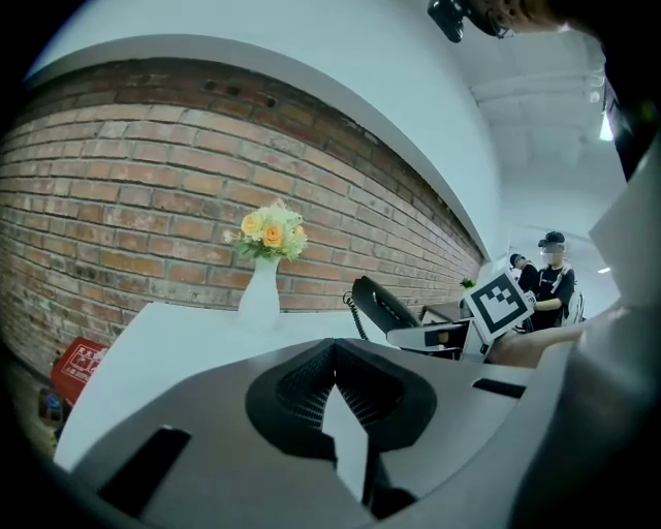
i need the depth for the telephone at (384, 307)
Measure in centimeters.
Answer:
25.5 cm.
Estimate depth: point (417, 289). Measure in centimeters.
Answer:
87.8 cm.
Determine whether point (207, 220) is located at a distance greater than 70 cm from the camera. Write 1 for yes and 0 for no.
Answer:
0
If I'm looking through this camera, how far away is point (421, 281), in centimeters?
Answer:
88.1 cm.
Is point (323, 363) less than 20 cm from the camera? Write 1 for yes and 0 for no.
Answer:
1
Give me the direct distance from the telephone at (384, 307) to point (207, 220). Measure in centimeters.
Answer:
44.7 cm.
